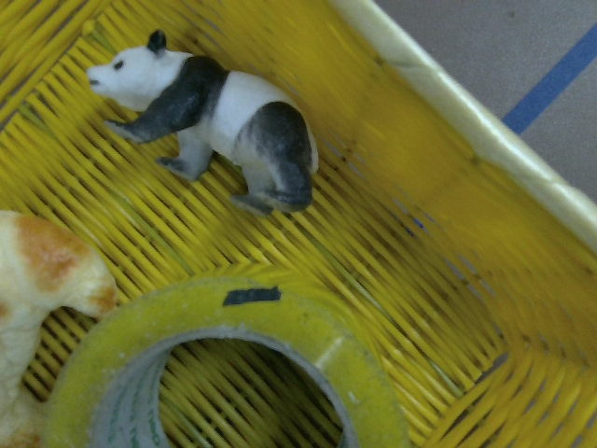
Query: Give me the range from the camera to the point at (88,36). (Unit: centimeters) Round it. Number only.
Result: 18
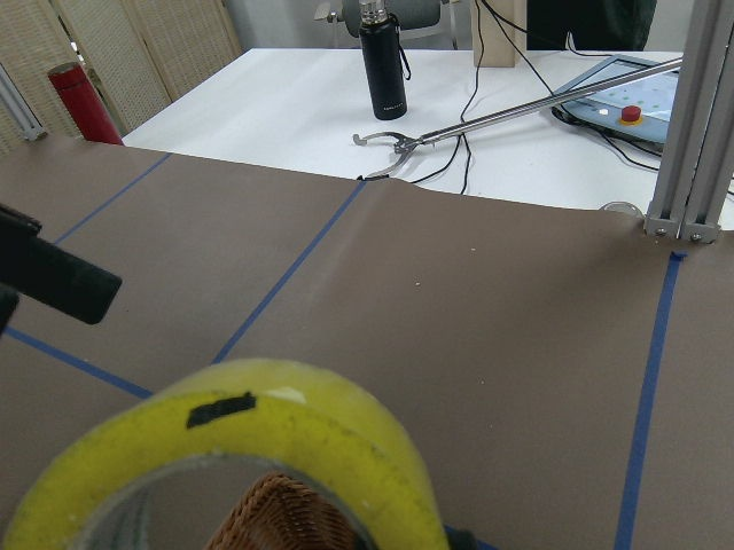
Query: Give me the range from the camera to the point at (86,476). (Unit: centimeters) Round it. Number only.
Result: 12
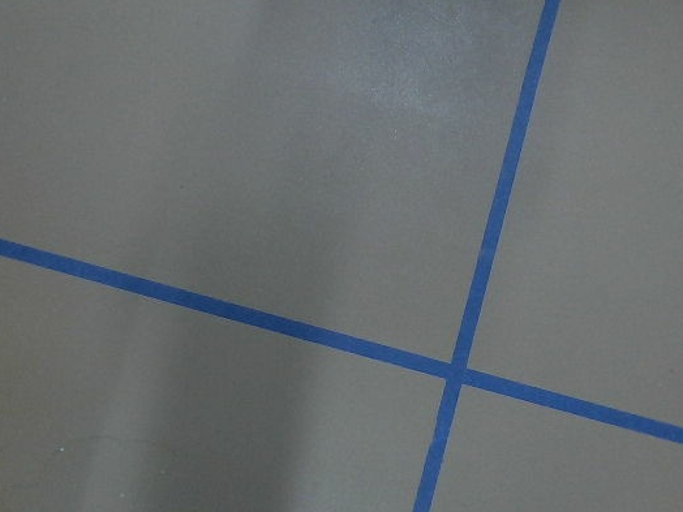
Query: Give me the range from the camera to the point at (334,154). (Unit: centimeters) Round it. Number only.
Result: 39
